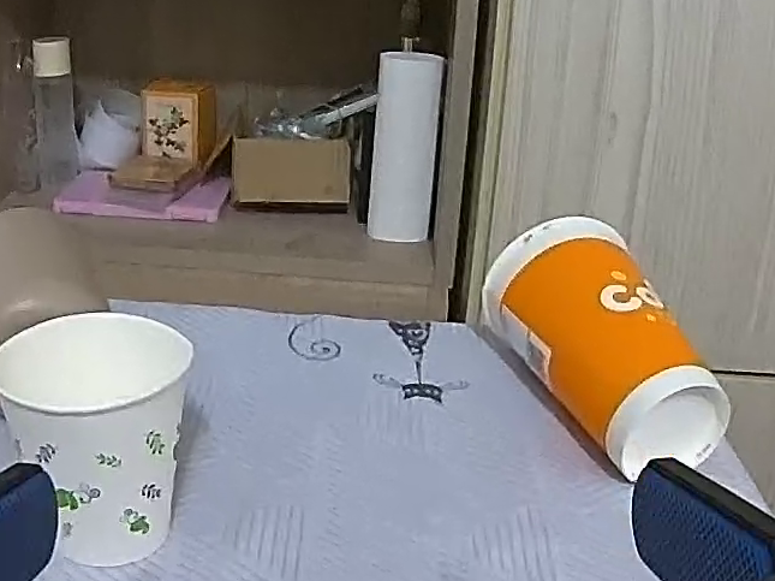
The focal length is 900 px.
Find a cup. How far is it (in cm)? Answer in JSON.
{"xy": [114, 359], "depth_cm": 33.7}
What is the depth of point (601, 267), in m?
0.43
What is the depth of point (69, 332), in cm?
33.4
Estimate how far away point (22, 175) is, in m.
0.93
